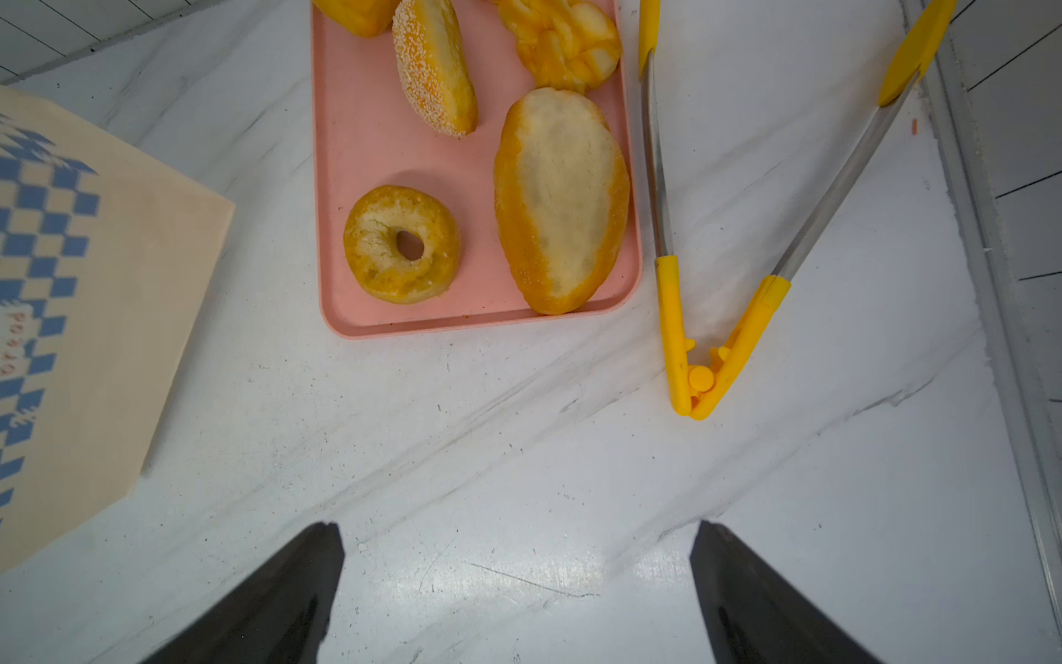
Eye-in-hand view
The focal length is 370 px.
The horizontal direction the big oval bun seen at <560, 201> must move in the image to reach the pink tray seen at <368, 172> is left.
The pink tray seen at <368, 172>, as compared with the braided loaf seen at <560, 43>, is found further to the left in the image.
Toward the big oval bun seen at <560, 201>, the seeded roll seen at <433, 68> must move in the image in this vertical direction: down.
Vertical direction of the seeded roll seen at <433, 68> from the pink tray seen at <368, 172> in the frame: up
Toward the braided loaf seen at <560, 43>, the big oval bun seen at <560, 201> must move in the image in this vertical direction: up.
